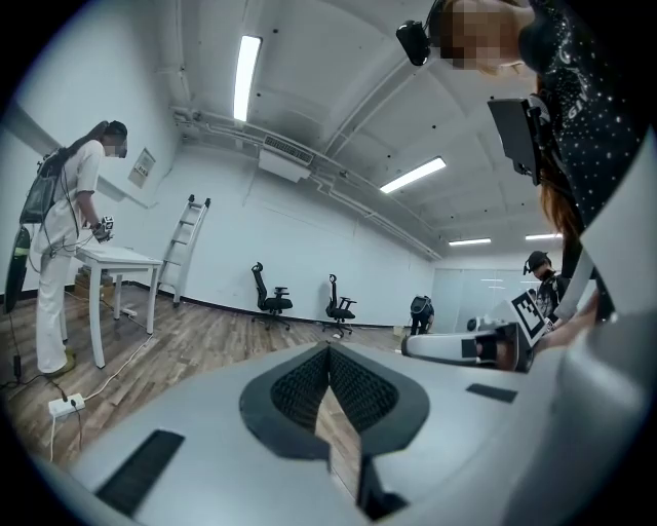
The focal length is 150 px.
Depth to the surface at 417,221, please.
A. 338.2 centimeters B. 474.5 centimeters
B
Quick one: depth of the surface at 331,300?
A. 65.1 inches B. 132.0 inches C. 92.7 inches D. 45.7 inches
B
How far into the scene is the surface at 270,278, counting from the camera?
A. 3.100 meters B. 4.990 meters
A
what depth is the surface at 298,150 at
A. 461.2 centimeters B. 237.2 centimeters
B
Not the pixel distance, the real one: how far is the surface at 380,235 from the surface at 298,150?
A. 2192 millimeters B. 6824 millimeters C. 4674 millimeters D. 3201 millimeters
D
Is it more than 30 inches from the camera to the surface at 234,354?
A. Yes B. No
A
